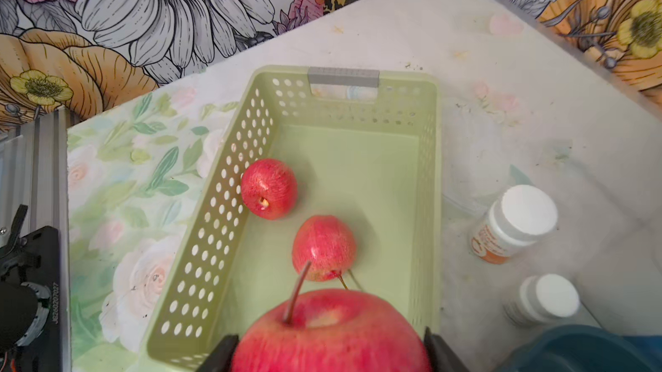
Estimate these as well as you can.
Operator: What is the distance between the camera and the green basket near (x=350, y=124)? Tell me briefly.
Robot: The green basket near (x=350, y=124) lies at roughly 0.36 m from the camera.
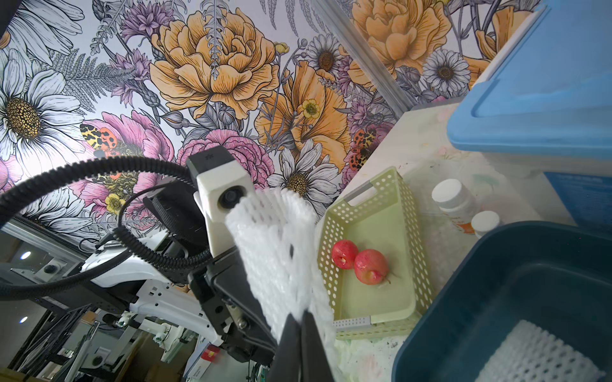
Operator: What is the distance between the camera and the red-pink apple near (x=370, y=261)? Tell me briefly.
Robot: The red-pink apple near (x=370, y=261) lies at roughly 0.39 m from the camera.
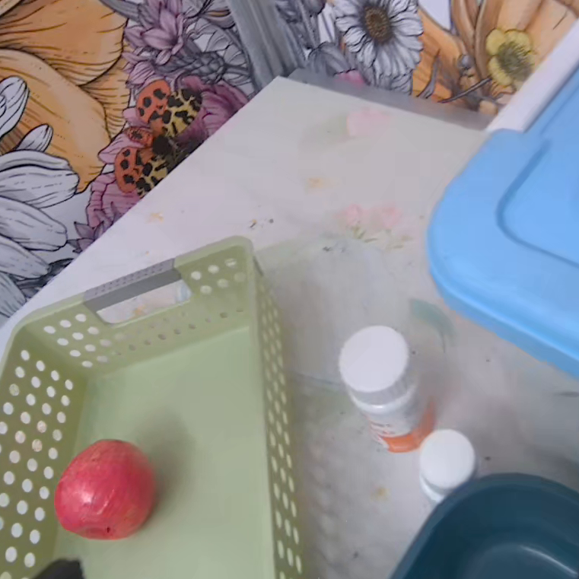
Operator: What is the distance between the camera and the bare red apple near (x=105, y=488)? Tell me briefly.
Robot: The bare red apple near (x=105, y=488) lies at roughly 0.33 m from the camera.
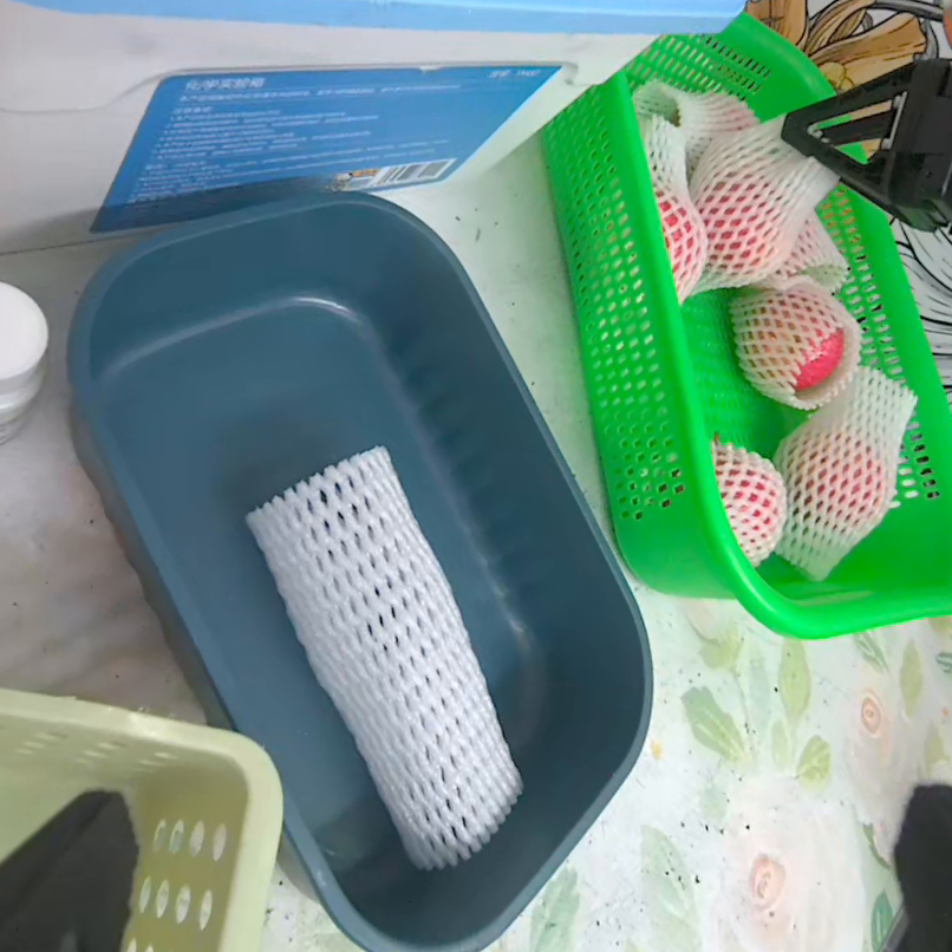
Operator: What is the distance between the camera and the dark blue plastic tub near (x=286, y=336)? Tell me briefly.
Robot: The dark blue plastic tub near (x=286, y=336) lies at roughly 0.35 m from the camera.
